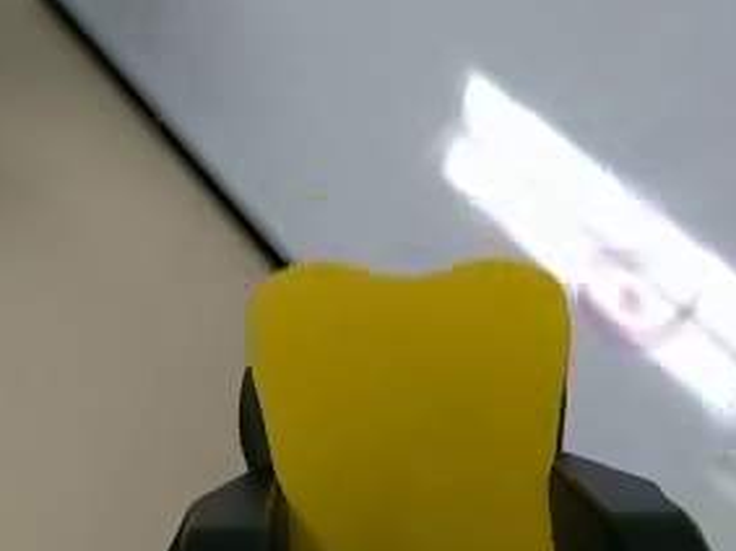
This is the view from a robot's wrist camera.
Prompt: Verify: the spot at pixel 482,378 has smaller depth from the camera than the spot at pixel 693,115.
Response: Yes.

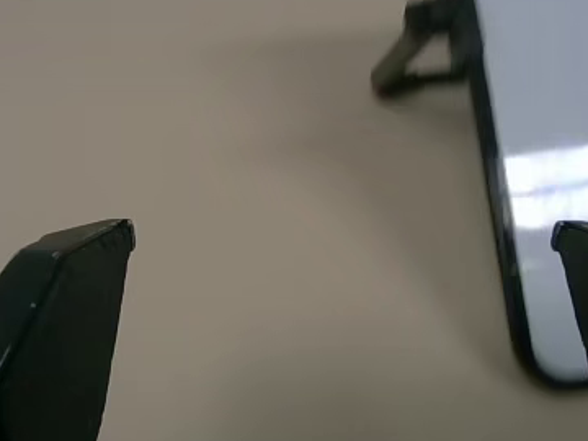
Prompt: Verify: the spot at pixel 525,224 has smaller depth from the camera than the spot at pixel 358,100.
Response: Yes.

